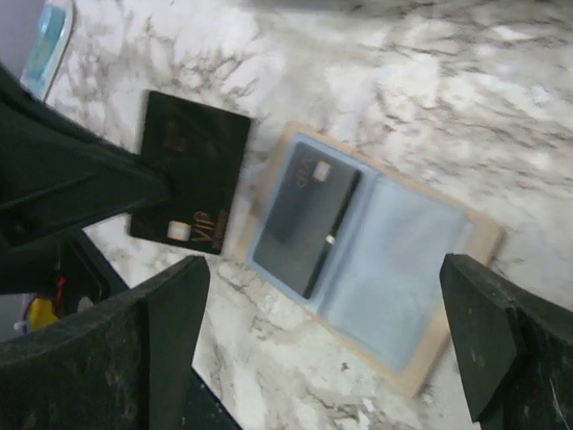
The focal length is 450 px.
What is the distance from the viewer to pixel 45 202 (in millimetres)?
238

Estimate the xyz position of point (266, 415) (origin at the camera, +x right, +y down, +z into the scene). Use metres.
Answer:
(-0.012, 0.135, 0.308)

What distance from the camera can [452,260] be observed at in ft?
0.44

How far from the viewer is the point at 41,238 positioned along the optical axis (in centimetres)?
24.0

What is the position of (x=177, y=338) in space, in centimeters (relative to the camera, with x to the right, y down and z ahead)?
(-2.8, 3.2, 12.3)

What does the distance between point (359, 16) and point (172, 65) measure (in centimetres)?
19.5

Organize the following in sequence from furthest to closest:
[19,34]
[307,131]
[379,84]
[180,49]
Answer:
[19,34] → [180,49] → [307,131] → [379,84]

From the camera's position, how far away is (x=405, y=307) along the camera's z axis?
0.24 meters

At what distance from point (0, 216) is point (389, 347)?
0.669 ft

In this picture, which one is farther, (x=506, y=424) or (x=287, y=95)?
(x=287, y=95)

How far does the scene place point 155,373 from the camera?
0.363 ft

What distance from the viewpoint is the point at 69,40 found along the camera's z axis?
1.794 feet

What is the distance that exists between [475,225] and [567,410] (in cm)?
16.6

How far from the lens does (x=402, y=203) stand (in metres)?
0.24

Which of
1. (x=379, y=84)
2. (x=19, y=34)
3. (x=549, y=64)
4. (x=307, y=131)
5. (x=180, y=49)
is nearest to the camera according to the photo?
(x=549, y=64)

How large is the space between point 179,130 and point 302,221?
3.68 inches

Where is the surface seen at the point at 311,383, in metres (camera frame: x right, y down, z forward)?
(0.016, 0.106, 0.284)

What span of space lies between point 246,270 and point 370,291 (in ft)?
0.36

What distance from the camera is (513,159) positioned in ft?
0.69

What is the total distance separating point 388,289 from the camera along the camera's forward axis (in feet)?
0.80

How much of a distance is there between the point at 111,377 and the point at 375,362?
189 millimetres

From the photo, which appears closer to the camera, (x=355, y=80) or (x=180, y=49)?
(x=355, y=80)

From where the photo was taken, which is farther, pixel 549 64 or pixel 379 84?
pixel 379 84
